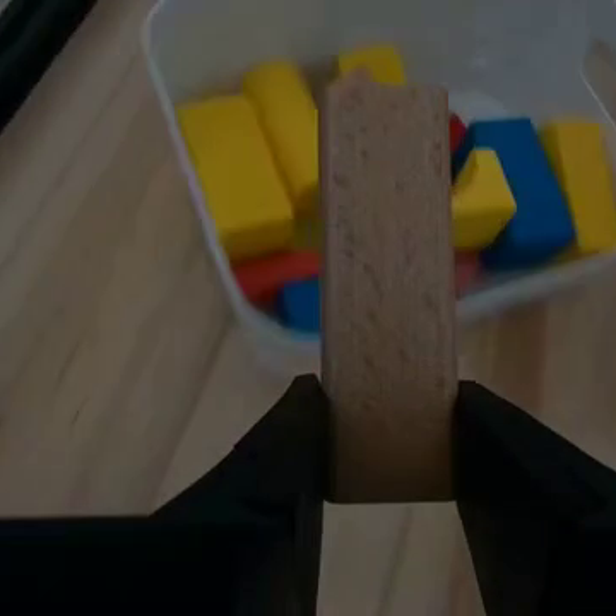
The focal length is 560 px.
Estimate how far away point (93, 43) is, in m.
0.280
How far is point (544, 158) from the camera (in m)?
0.234
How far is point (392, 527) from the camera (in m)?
0.218
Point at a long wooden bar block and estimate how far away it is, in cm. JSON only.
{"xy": [389, 257], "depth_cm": 9.0}
